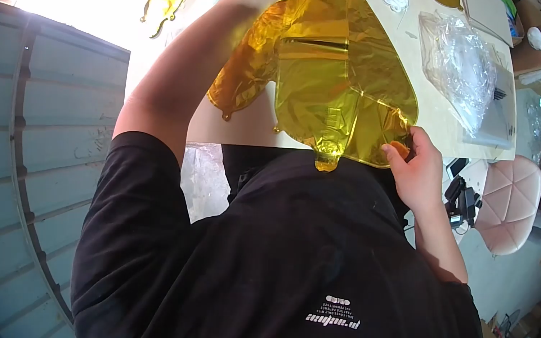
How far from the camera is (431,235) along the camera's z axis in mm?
282

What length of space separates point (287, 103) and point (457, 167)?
0.749m

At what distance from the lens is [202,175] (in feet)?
4.326

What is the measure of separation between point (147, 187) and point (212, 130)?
216 mm

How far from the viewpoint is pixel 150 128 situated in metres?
0.225

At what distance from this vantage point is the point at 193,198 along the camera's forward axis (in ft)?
4.472

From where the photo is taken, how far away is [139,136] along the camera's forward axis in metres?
0.214

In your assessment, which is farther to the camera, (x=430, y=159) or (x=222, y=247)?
(x=430, y=159)

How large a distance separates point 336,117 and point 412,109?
0.154 metres

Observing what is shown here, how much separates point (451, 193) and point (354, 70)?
2.284 ft

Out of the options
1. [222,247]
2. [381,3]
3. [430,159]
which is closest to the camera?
[222,247]

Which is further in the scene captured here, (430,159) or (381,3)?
(381,3)

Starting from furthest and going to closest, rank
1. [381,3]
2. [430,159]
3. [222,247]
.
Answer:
[381,3]
[430,159]
[222,247]

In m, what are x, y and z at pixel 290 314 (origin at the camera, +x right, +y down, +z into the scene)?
(0.017, 0.136, 0.173)

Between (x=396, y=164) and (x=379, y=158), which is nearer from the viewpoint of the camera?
(x=396, y=164)

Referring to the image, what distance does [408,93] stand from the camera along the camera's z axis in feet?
1.102

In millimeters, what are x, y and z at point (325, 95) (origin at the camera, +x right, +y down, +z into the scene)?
(95, -125, 357)

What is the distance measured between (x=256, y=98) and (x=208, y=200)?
1.070 m

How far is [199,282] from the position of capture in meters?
0.175

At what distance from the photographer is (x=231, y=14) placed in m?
0.253

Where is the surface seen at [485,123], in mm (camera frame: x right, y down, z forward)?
(461, -80, 297)

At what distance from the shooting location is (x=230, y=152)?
0.608 metres

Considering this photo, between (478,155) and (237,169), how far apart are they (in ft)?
2.017
